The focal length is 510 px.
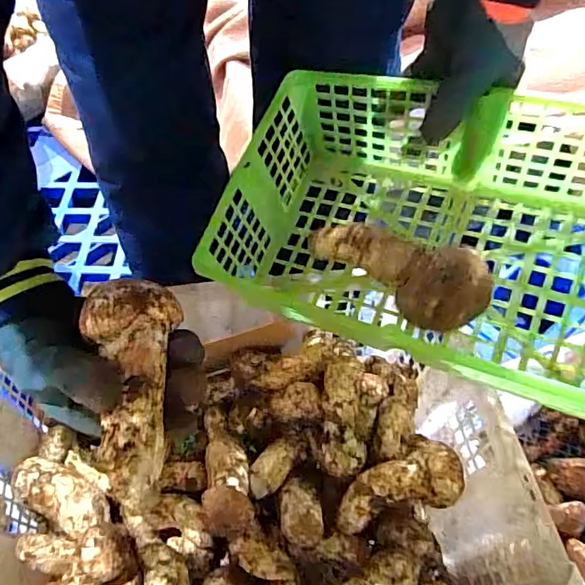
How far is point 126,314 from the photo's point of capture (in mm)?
294

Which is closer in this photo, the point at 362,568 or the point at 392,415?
the point at 362,568

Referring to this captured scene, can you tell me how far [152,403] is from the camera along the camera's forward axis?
279mm

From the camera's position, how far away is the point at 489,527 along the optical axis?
447mm

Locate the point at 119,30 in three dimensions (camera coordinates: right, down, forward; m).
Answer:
(-0.148, -0.220, 0.422)

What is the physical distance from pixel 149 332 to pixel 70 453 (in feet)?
0.904

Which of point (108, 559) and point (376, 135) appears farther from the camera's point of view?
point (376, 135)

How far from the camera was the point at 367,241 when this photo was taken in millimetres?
439

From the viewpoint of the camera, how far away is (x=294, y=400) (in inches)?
20.72

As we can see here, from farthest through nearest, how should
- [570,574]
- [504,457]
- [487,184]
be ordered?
[487,184] → [504,457] → [570,574]

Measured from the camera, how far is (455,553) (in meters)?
0.500

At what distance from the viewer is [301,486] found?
19.08 inches

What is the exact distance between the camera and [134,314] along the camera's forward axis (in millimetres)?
298

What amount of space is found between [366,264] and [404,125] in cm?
13.4

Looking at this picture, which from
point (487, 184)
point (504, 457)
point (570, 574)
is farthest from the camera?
point (487, 184)

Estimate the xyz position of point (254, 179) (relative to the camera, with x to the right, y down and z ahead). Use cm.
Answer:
(-3.7, -10.0, 45.8)

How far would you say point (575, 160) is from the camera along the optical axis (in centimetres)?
44.0

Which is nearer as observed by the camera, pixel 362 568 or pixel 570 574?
pixel 570 574

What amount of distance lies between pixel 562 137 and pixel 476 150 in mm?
62

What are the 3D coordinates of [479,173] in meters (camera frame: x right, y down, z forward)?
(0.162, -0.105, 0.485)

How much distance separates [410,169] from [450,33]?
131 mm

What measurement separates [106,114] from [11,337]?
0.240m

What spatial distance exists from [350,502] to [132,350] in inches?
11.06
